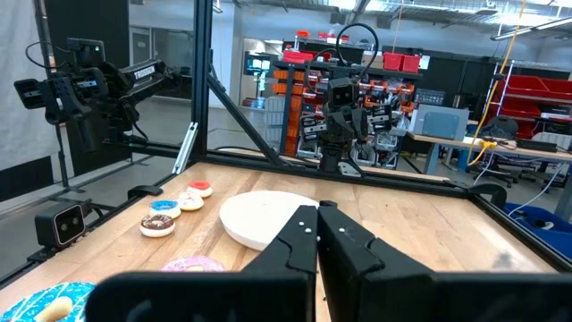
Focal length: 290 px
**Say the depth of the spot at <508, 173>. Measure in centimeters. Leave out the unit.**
357.4

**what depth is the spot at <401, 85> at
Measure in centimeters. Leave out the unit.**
230.7

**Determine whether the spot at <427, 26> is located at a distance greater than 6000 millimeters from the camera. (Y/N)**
N

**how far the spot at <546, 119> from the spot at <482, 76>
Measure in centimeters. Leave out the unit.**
123.9

